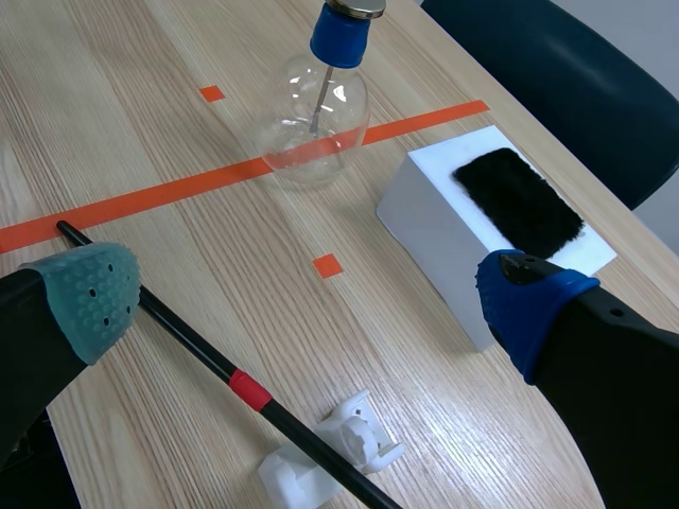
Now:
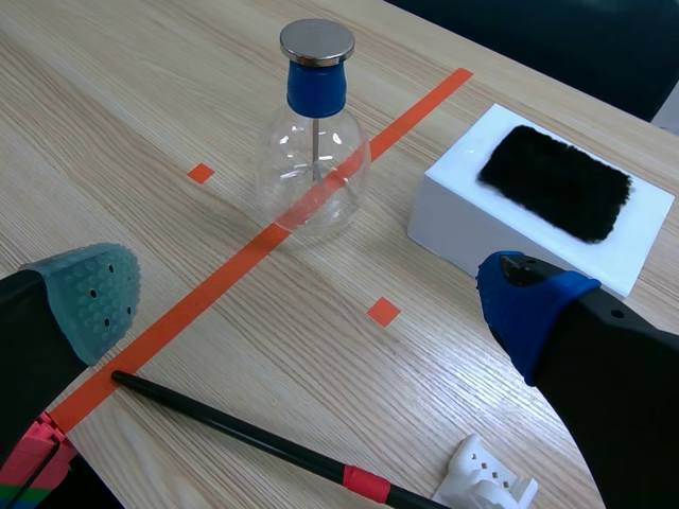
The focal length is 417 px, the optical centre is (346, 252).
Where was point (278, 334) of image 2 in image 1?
[225, 248]
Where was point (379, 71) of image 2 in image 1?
[406, 74]
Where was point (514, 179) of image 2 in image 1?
[483, 186]
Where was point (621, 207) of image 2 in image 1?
[566, 242]
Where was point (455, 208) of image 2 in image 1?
[423, 193]
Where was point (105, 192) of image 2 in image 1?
[118, 75]
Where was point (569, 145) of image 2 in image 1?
[542, 178]
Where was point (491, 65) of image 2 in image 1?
[508, 108]
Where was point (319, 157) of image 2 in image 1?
[322, 106]
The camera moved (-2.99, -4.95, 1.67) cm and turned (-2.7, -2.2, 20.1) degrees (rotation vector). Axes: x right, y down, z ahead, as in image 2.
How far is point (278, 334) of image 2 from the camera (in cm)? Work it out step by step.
Same point in image 1: (225, 248)
Lens distortion: small
Without the rotation = (225, 248) rotated by (2.7, 2.2, -20.1) degrees = (244, 268)
Disparity in y = 268 − 334 = -66 px
Pixels from centre = 268 − 252 = 16 px
Depth = (focal length × move down − pixels from centre × move ahead) / disparity = (417 × (-4.95) − 16 × 1.67) / (-66) = (-2064.15 − 26.72) / (-66) = -2090.87 / (-66) = 31.7 cm
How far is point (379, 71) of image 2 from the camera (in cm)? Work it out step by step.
Same point in image 1: (406, 74)
Lens distortion: small
Without the rotation = (406, 74) rotated by (2.7, 2.2, -20.1) degrees = (353, 37)
Disparity in y = 37 − 71 = -34 px
Pixels from centre = 37 − 252 = -215 px
Depth = (focal length × move down − pixels from centre × move ahead) / disparity = (417 × (-4.95) − (-215) × 1.67) / (-34) = (-2064.15 − (-359.05)) / (-34) = -1705.1 / (-34) = 50.1 cm
